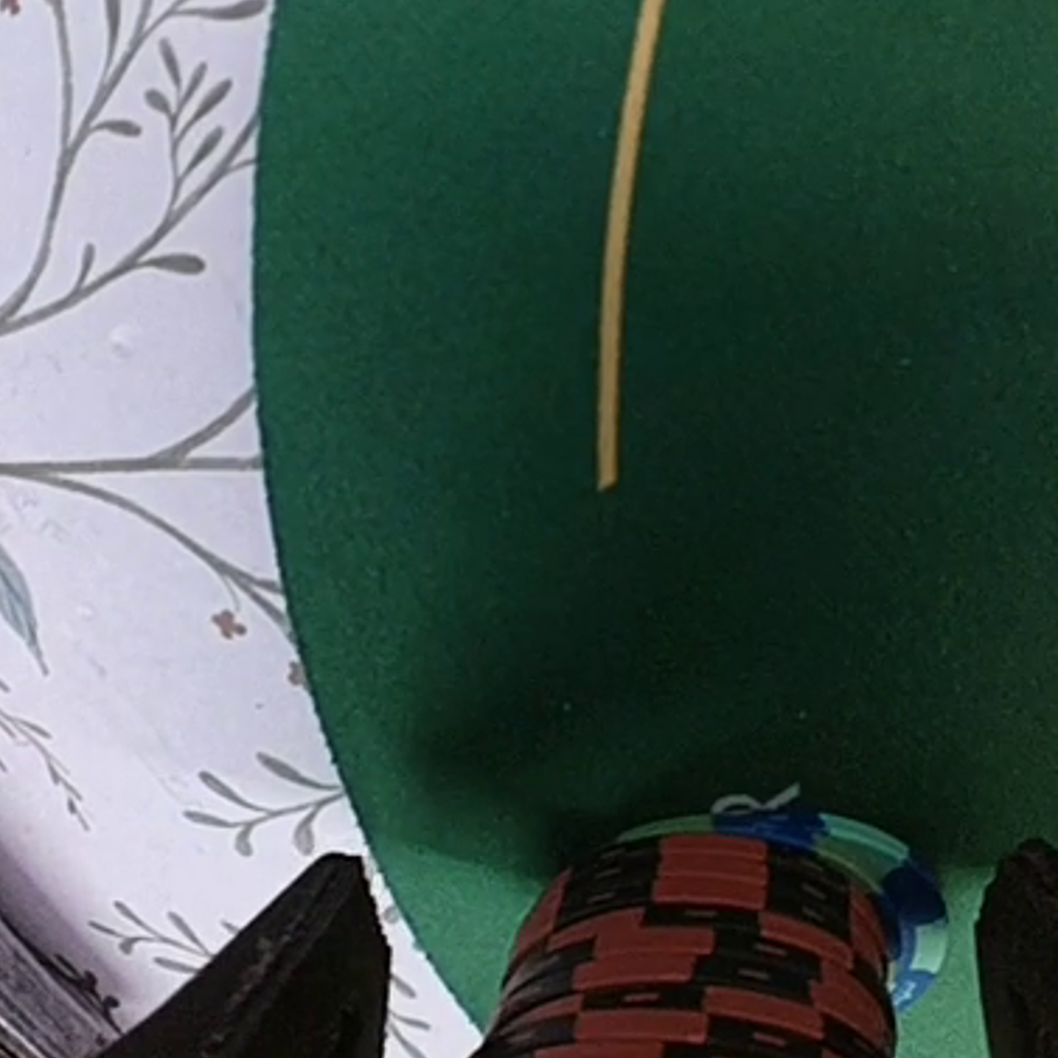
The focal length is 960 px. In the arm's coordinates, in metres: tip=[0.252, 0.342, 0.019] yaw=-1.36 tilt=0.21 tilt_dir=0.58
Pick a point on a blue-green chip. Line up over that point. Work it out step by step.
Blue-green chip: pixel (848, 834)
Where the gripper would land: (687, 855)
Gap right in the image ~ 0.018 m
Gap up in the image ~ 0.004 m
Image right, in the arm's axes = (cos(yaw), sin(yaw)) = (cos(-1.36), sin(-1.36)) = (0.209, -0.978)
Image up, in the arm's axes = (-sin(yaw), cos(yaw)) = (0.978, 0.209)
Move = gap right * image right + gap up * image up = 0.018 * (0.209, -0.978) + 0.004 * (0.978, 0.209) = (0.008, -0.017) m
New position = tip + move = (0.252, 0.342) + (0.008, -0.017) = (0.260, 0.325) m
Length of the move = sqrt(0.008**2 + (-0.017)**2) = 0.019 m
Lined up already (within 0.02 m)? 0.019 < 0.02, so yes
